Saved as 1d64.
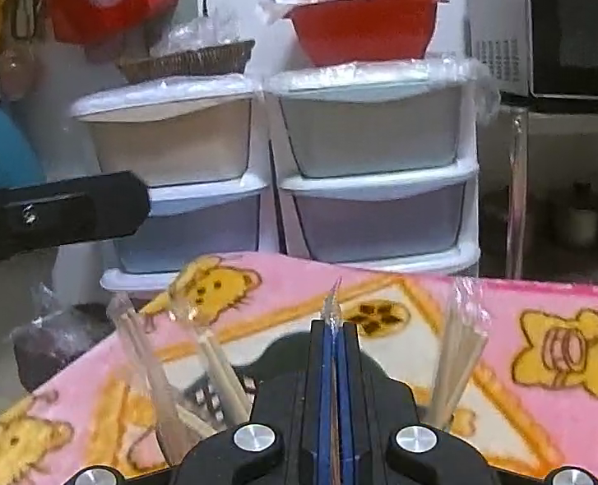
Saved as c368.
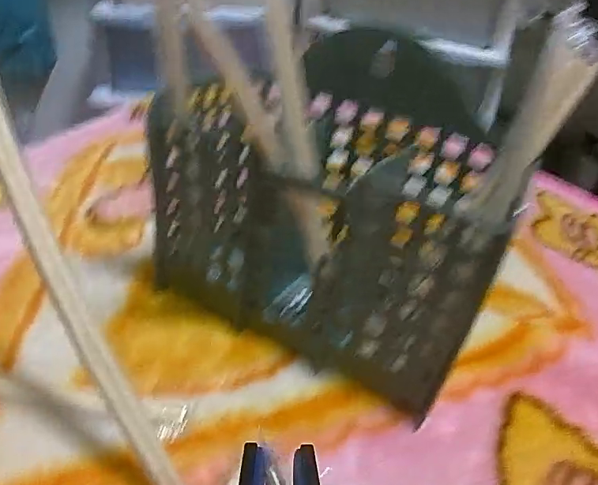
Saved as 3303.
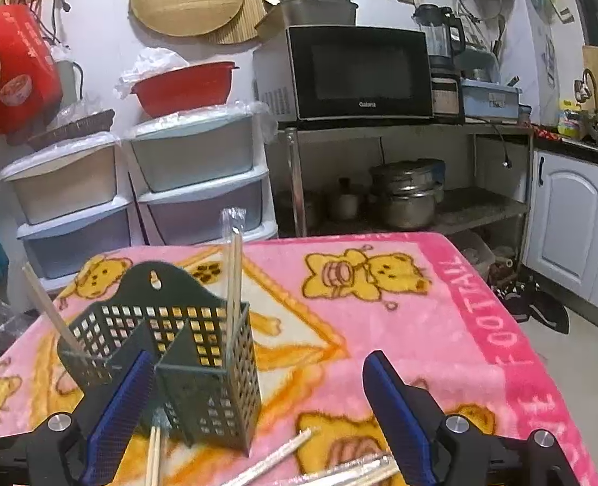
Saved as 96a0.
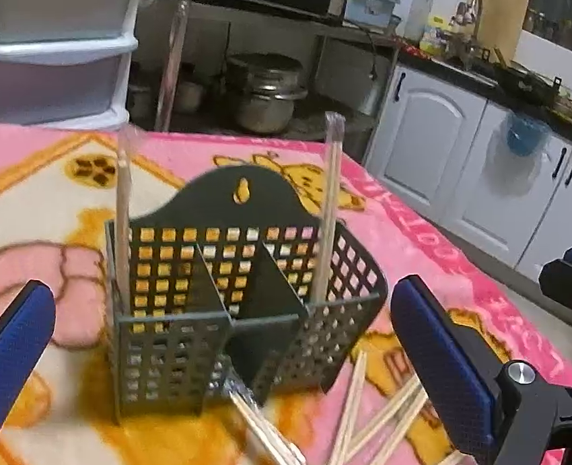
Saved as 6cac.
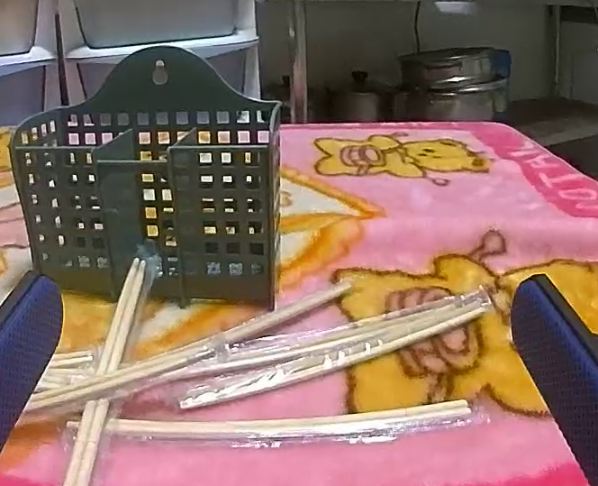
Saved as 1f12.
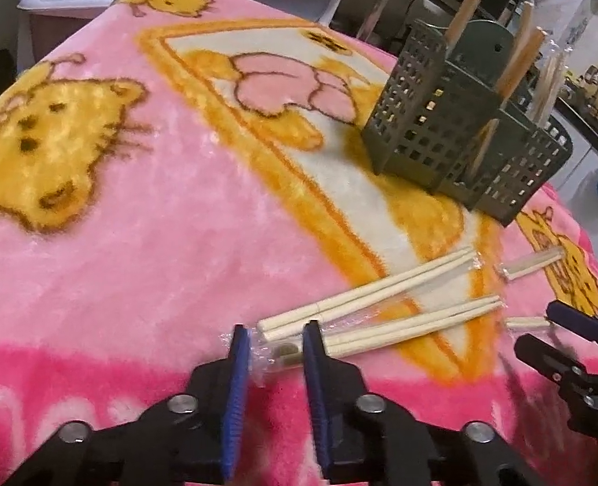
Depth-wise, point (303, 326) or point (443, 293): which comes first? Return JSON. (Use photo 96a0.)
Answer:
{"value": "point (303, 326)"}
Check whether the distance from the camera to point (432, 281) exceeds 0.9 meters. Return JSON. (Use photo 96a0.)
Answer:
{"value": false}
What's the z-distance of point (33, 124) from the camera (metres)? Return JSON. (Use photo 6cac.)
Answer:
{"value_m": 0.34}
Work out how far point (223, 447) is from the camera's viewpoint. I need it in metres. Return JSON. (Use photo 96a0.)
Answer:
{"value_m": 0.26}
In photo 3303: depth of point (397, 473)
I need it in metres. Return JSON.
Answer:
{"value_m": 0.22}
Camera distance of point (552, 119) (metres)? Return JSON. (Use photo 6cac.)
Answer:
{"value_m": 1.41}
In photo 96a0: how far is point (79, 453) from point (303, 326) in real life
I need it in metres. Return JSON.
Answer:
{"value_m": 0.17}
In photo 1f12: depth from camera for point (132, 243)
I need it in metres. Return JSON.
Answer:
{"value_m": 0.15}
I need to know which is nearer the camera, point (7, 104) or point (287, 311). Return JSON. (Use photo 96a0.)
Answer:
{"value": "point (287, 311)"}
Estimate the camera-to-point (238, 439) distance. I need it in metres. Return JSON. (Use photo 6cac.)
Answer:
{"value_m": 0.25}
